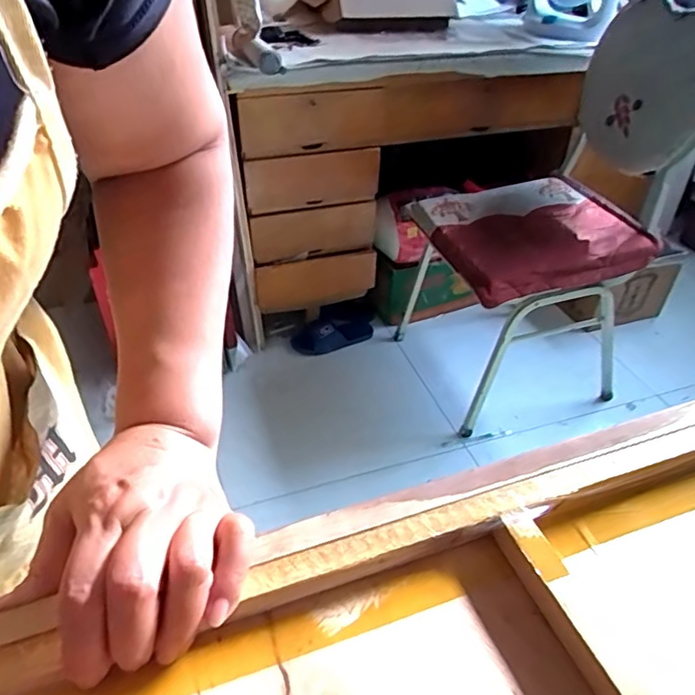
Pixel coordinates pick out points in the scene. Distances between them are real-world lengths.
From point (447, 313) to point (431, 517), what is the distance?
1608 mm

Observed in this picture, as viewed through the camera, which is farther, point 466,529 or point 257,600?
point 466,529

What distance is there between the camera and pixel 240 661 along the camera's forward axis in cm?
25.3

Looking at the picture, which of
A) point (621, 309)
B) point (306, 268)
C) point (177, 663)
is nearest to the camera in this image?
point (177, 663)

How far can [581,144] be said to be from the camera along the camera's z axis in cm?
158.1

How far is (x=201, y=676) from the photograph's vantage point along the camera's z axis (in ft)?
0.809

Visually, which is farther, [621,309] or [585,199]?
[621,309]

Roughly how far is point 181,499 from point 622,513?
0.763 feet

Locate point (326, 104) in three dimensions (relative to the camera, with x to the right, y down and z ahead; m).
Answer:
(-0.050, -0.587, 1.378)

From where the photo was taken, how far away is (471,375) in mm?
1573

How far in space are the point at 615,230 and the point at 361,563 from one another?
123.9 cm

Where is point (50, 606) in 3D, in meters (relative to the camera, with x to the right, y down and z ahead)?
(-0.133, 0.116, 0.253)

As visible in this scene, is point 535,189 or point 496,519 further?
point 535,189

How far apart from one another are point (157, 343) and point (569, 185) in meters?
1.372

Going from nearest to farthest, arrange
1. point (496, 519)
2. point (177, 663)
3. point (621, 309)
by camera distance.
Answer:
point (177, 663) < point (496, 519) < point (621, 309)

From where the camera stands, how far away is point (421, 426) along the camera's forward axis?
1541 mm

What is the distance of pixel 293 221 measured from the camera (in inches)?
71.46

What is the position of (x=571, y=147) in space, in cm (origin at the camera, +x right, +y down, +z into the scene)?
(65.1, -58.2, 166.2)

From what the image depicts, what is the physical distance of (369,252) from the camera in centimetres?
168.5

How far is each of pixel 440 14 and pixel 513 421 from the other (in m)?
1.220

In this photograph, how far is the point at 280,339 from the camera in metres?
1.811

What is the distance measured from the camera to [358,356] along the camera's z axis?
179.4 cm

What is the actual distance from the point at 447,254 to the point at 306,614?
43.29 inches
